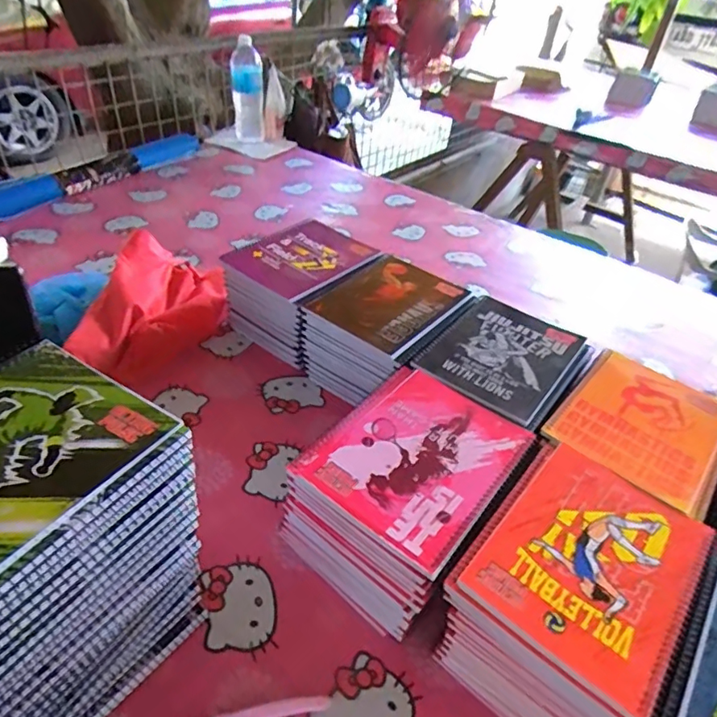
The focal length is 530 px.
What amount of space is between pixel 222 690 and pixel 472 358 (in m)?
0.417

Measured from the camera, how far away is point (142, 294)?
773 millimetres

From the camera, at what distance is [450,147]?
255.8cm

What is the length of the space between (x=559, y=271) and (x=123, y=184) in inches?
38.06

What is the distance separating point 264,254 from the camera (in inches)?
30.20

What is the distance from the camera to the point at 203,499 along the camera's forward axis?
1.913 ft

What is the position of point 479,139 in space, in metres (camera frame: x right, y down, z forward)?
(0.611, -1.103, 2.647)

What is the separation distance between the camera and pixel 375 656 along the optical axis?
18.68 inches

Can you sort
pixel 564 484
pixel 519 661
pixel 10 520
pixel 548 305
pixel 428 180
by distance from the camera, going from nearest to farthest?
pixel 10 520, pixel 519 661, pixel 564 484, pixel 548 305, pixel 428 180

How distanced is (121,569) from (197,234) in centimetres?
82.4

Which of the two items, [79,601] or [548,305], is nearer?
[79,601]

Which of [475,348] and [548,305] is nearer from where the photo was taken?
[475,348]

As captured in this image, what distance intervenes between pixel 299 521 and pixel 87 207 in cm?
95.7

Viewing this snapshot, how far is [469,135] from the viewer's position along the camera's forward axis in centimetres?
255.7

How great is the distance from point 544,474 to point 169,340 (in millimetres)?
523

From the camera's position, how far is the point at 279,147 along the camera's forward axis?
1488 mm

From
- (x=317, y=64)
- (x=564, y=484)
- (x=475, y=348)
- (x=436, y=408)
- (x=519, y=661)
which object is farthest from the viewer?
(x=317, y=64)

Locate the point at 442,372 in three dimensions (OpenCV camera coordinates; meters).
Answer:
(0.097, 0.016, 0.608)

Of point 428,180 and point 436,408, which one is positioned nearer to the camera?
point 436,408

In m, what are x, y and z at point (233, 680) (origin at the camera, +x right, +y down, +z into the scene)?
(-0.107, 0.275, 0.449)

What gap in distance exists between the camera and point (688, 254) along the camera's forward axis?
2.213 metres

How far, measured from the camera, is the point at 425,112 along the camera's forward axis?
7.228ft

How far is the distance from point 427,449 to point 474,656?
0.592 feet
